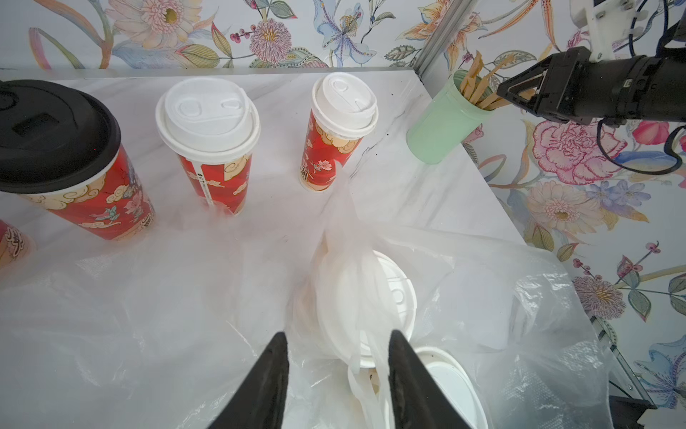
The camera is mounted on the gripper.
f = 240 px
Input: Compare the depth of the surface at [200, 142] and the surface at [290, 71]. Which is farther? Reply in plain English.
Output: As for the surface at [200, 142] and the surface at [290, 71], the farther away is the surface at [290, 71].
Input: Compare the depth of the surface at [292, 201] and the surface at [509, 206]. Which is farther? Reply in plain English.
Output: As for the surface at [292, 201] and the surface at [509, 206], the farther away is the surface at [509, 206].
Input: Compare the depth of the surface at [404, 44] and the surface at [148, 272]. Which is farther? Reply in plain English.
Output: As for the surface at [404, 44] and the surface at [148, 272], the farther away is the surface at [404, 44].
Input: Can you tell how far the surface at [483, 203] is from the camera? Reply in plain English.
Output: From the lens, the surface at [483, 203] is about 22.4 inches away.
Input: Could you tell me how far apart the surface at [290, 71] and the surface at [404, 44] really are? Reply in plain English.
Output: Going straight from the surface at [290, 71] to the surface at [404, 44] covers 13.4 inches.
